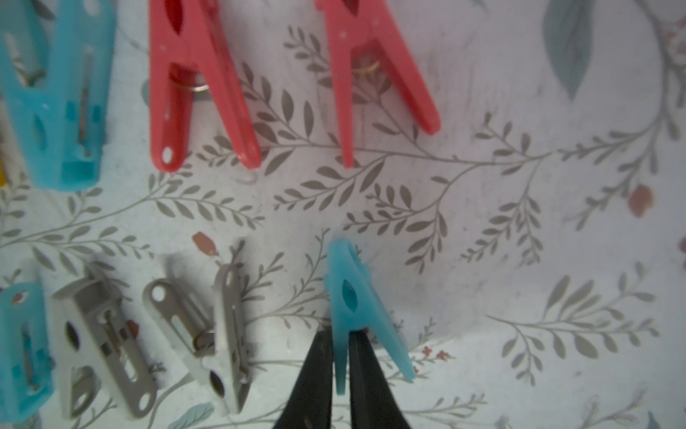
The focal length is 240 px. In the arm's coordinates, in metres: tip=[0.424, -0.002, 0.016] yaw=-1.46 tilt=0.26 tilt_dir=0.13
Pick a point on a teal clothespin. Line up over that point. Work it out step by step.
Teal clothespin: pixel (349, 297)
Where the gripper would land: (341, 347)
Offset right in the image ≈ 0.003 m
Offset up in the image ≈ 0.025 m
Image right, in the arm's axes = (cos(yaw), sin(yaw)) = (cos(-1.46), sin(-1.46)) = (0.111, -0.994)
Image up, in the arm's axes = (-sin(yaw), cos(yaw)) = (0.994, 0.111)
Move = offset right * image right + offset up * image up = 0.003 * (0.111, -0.994) + 0.025 * (0.994, 0.111) = (0.025, 0.000) m
Goal = tip + move = (0.424, -0.002) + (0.025, 0.000) = (0.449, -0.002) m
Distance to move = sqrt(0.025^2 + 0.000^2) = 0.025 m
Already lined up (within 0.02 m)? 0.025 >= 0.02, so no
